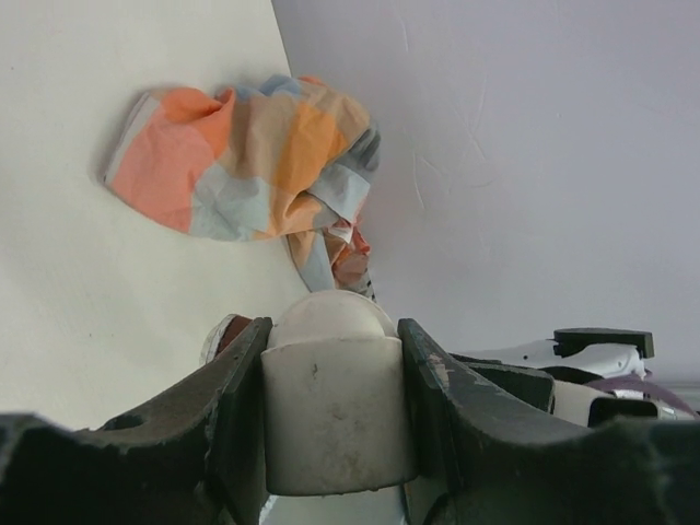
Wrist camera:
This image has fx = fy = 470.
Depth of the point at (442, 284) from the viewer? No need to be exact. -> The point at (442, 284) sits 88 cm from the camera.
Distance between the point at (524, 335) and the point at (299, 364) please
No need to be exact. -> Taking depth into account, the point at (524, 335) and the point at (299, 364) are 83 cm apart.
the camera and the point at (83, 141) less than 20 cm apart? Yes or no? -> No
